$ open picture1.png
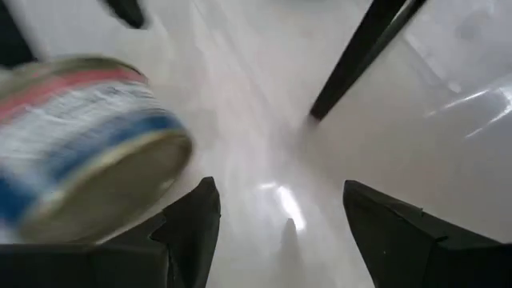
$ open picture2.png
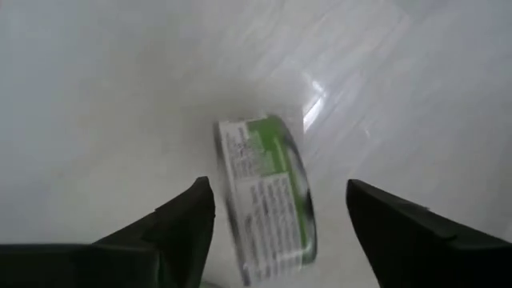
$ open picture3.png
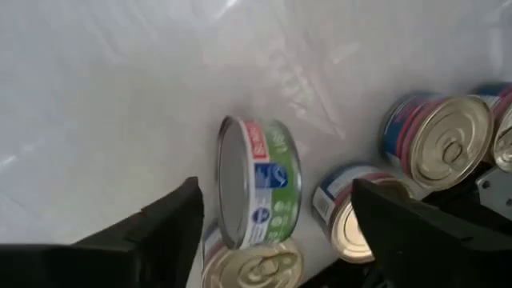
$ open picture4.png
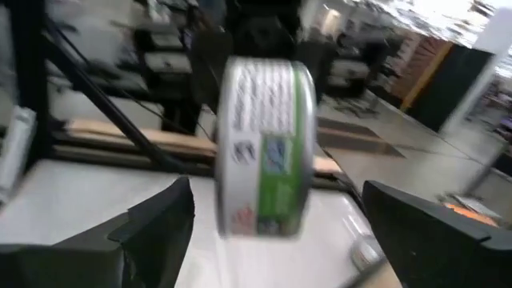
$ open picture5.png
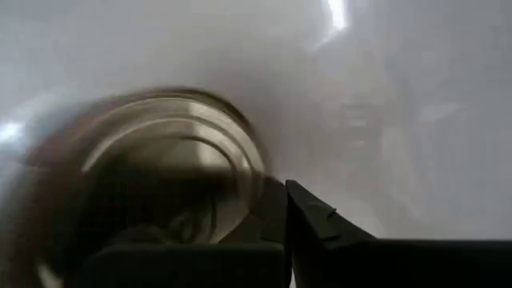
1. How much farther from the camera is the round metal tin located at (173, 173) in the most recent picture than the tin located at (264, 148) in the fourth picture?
0.023 metres
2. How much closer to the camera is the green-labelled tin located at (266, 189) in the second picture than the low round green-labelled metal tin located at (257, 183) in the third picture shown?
0.029 metres
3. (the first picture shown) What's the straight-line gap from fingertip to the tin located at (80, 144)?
approx. 0.075 metres
